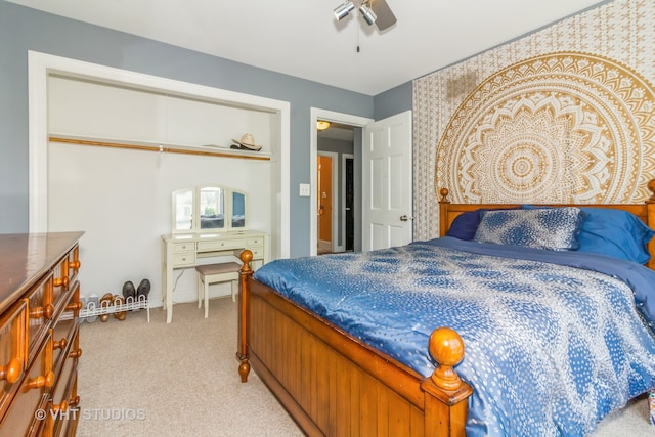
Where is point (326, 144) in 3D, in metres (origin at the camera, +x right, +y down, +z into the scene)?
(-0.01, -1.48, 6.52)

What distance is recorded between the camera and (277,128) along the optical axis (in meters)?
3.52

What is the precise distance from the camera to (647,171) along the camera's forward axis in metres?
2.12

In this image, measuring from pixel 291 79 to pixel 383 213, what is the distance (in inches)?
72.0

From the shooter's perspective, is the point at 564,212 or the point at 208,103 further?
the point at 208,103

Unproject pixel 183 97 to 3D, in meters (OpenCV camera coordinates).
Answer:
(-1.44, -1.21, 3.25)

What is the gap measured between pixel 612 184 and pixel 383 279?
2.02 m

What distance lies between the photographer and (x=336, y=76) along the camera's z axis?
139 inches

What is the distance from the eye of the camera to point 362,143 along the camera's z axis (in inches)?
167

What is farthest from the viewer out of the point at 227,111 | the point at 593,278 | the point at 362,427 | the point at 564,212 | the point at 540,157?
the point at 227,111

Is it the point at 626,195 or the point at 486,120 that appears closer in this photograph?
the point at 626,195

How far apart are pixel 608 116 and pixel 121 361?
378 centimetres

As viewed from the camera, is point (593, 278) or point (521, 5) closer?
point (593, 278)

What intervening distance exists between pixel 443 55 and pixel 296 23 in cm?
145

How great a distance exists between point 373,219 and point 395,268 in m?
2.38

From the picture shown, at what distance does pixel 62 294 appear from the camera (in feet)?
4.08

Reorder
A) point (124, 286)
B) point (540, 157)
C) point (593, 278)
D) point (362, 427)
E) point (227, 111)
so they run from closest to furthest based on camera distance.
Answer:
point (362, 427) < point (593, 278) < point (540, 157) < point (124, 286) < point (227, 111)

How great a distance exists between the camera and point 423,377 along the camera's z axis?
840 millimetres

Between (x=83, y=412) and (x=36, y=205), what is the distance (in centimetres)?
155

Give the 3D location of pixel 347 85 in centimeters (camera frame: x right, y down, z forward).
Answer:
(23, -156, 380)

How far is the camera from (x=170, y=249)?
295cm

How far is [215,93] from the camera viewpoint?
309cm

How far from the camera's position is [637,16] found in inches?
84.1
